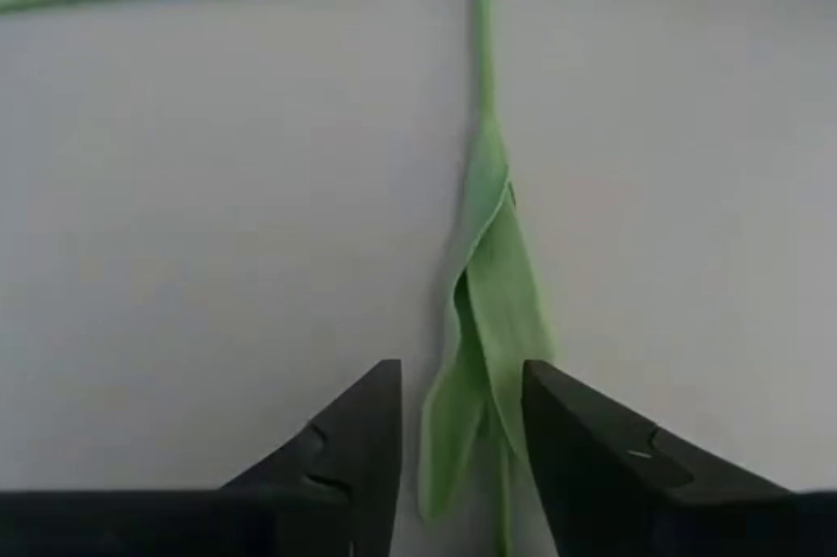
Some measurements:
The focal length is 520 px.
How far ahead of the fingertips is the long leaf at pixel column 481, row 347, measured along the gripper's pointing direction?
about 0.7 inches
